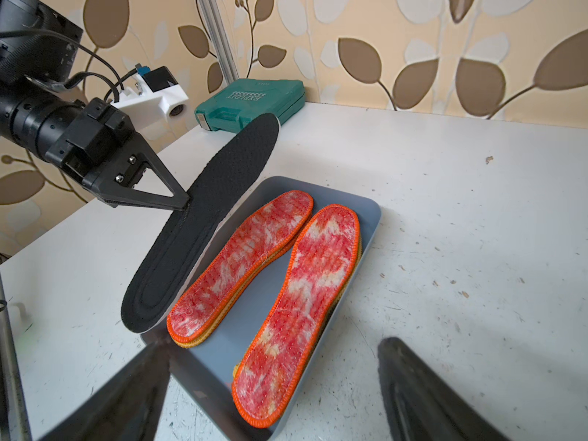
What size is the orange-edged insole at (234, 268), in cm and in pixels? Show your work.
True size ≈ 24.5 cm
Edge pixels: (172, 337), (305, 193)
Size in pixels = √((305 - 172)² + (337 - 193)²) = 196 px
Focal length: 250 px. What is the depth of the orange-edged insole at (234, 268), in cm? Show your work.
Distance = focal length × true size / size in pixels = 250 × 24.5 / 196 = 31.2 cm
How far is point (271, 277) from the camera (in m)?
0.319
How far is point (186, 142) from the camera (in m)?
0.671
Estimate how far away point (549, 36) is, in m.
0.342
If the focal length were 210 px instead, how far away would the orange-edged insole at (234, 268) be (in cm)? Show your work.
Distance = focal length × true size / size in pixels = 210 × 24.5 / 196 = 26.2 cm
